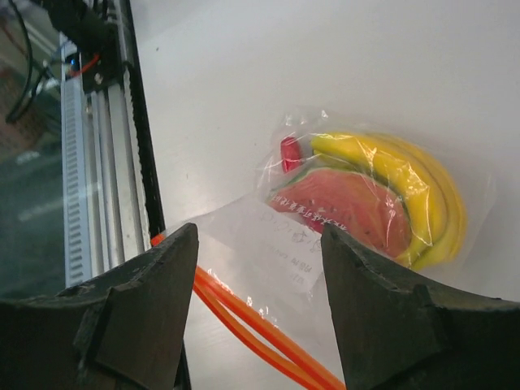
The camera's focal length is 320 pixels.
Prompt: whats the distance to the banana at (374, 154) from the gripper fingers
Give it in m. Tell me briefly.
Response: approx 0.185 meters

